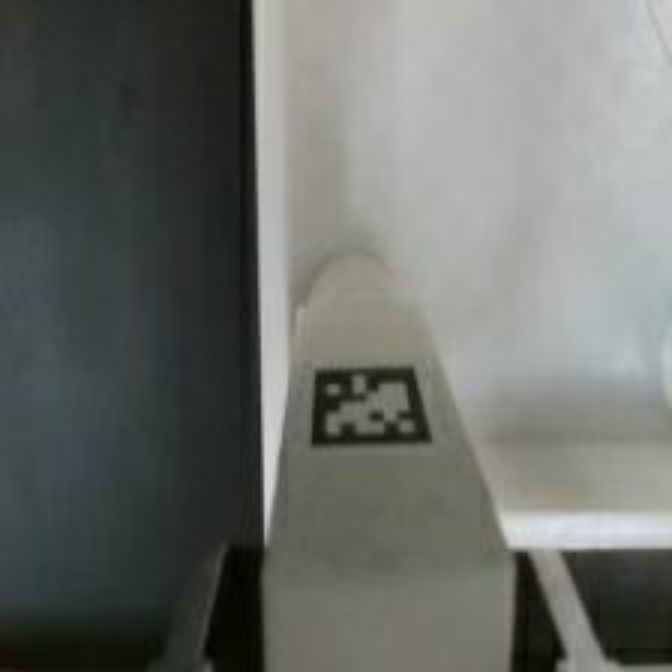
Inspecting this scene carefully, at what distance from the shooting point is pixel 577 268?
0.480ft

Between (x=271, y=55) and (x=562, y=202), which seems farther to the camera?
(x=562, y=202)

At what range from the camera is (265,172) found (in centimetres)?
10.9

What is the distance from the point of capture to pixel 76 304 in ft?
0.469

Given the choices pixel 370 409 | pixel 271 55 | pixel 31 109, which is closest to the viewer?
pixel 370 409

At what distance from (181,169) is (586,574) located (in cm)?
15.6

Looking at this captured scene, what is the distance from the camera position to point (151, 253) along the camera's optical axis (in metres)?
0.141

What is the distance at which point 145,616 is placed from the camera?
0.537ft

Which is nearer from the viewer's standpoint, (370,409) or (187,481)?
(370,409)

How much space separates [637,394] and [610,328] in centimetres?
1.7

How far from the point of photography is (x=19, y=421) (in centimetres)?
14.9

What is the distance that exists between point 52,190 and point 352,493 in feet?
0.376

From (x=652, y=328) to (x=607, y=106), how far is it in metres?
0.044

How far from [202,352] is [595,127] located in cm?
12.3

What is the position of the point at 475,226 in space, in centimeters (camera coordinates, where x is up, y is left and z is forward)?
(1.8, -4.0, 14.2)

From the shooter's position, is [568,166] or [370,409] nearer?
[370,409]

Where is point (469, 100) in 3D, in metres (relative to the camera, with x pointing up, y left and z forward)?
(0.037, -0.037, 0.136)

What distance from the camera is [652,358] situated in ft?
0.501

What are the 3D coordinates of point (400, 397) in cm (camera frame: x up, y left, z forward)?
(-0.7, -1.1, 8.5)

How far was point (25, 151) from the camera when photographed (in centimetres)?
13.4

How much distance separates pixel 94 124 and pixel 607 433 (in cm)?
16.7

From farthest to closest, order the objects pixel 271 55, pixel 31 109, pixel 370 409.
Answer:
pixel 31 109
pixel 271 55
pixel 370 409

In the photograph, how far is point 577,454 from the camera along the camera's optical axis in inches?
5.94
